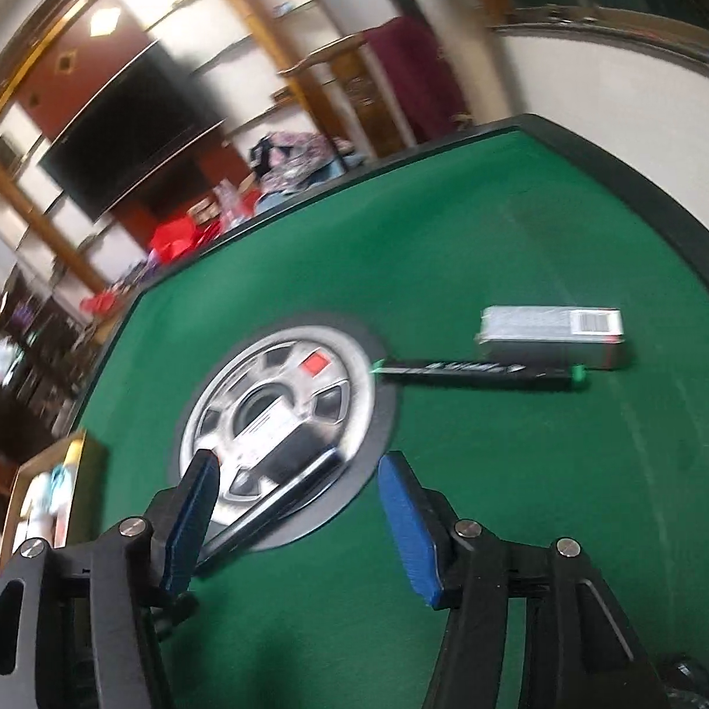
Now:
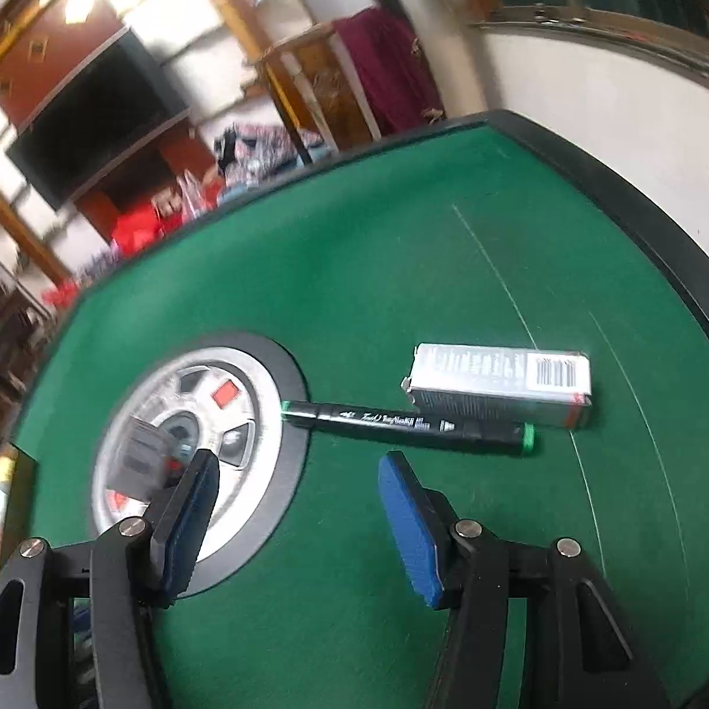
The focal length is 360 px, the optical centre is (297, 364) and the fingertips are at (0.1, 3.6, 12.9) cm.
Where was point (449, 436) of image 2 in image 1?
[516, 376]
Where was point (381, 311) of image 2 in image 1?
[446, 285]
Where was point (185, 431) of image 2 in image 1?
[279, 398]
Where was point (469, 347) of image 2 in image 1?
[525, 307]
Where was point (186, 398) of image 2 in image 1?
[274, 371]
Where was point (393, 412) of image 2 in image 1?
[470, 361]
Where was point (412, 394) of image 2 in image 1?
[484, 345]
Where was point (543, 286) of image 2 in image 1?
[579, 260]
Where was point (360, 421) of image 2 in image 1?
[443, 371]
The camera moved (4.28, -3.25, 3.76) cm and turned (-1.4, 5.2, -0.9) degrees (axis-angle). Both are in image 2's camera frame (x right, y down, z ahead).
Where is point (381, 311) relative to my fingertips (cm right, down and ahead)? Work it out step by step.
Same point in image 1: (446, 285)
Lens distortion: too large to triangulate
Estimated depth ~ 26.1 cm
Right of the camera ~ 6.3 cm
Down from the camera ~ -3.9 cm
From the fingertips = (right, down, depth) - fingertips = (6.3, -3.9, 26.1) - (0.1, 3.6, 12.9) = (6.2, -7.5, 13.2) cm
Between the fingers? no
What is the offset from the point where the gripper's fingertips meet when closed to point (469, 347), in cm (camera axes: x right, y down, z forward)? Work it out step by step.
Same point in image 1: (525, 307)
Lens distortion: too large to triangulate
Estimated depth ~ 17.6 cm
Right of the camera ~ 9.2 cm
Down from the camera ~ -0.9 cm
From the fingertips = (right, down, depth) - fingertips = (9.2, -0.9, 17.6) - (0.1, 3.6, 12.9) = (9.1, -4.5, 4.7) cm
Between the fingers? no
